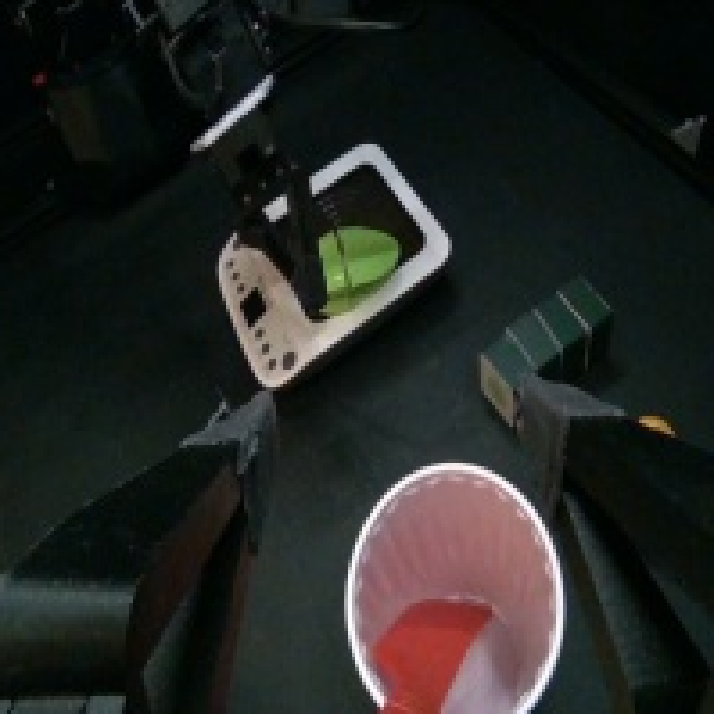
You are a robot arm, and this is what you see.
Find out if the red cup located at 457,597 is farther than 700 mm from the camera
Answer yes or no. No.
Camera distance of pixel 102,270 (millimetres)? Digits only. 620
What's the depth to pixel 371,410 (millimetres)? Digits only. 455
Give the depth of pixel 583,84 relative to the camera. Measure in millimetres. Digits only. 592
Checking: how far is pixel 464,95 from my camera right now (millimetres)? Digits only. 638
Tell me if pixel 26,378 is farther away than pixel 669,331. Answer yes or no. Yes.
